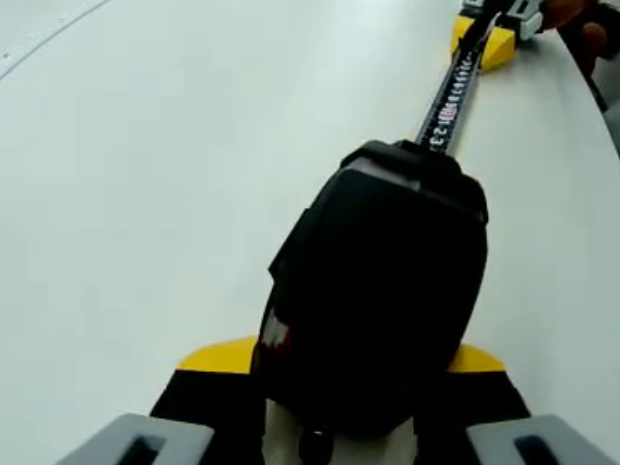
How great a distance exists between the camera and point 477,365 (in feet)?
0.293

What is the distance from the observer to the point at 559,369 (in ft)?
0.426

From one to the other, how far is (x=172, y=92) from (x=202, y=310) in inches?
6.00

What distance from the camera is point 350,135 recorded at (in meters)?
0.201

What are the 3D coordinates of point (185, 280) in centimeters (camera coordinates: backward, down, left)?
(-14.8, 2.2, 5.5)

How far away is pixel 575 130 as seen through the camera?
230 mm

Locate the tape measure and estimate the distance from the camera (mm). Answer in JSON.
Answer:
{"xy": [379, 284], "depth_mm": 68}

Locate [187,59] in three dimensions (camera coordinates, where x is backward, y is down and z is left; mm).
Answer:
(-235, -128, 98)

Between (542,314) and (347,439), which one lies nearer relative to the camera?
(347,439)

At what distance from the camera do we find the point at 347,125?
20.6cm

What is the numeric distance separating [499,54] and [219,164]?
248mm

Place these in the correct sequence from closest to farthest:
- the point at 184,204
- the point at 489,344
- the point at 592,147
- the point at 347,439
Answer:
the point at 347,439 < the point at 489,344 < the point at 184,204 < the point at 592,147

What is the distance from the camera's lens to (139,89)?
214 millimetres

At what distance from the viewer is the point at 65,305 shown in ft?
0.438

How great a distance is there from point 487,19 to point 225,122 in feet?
0.871

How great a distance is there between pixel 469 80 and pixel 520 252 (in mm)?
141

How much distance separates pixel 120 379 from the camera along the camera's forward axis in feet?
0.399

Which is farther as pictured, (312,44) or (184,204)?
(312,44)
